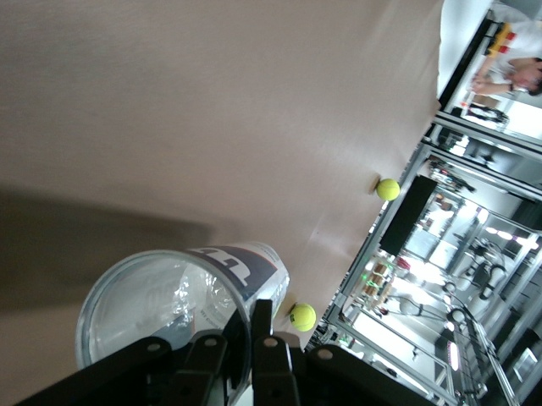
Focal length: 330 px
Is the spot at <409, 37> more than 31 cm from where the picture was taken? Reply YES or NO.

YES

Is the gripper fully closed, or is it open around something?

Open around a clear container

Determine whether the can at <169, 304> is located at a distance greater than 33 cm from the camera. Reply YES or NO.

NO

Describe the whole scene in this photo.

A black gripper reaches in from the bottom edge, at a clear cylindrical container with a dark label band, above a plain brownish surface. Two yellow-green tennis balls sit near the edge of the surface. Beyond it is a bright, cluttered room with metal framing and equipment, and part of a person can be seen at the upper right.

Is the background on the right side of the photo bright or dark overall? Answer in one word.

Bright

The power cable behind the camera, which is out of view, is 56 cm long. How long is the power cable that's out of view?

56 cm

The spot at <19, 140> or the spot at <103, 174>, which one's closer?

spot at <19, 140>

